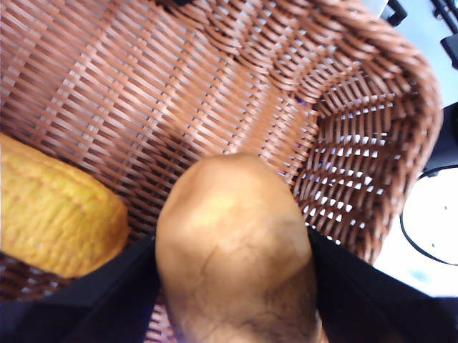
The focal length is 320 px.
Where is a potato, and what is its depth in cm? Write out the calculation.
Position in the image: (232, 250)
Edges: (157, 269), (309, 242)
Span in pixels = √((309 - 157)² + (269 - 242)²) = 154 px
True span ≈ 5.0 cm
Distance = focal length · true span / span in pixels = 320 · 5.0 / 154 = 10.4 cm
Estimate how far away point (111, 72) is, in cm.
19.3
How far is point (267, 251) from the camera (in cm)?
9.7
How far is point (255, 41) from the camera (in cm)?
20.6
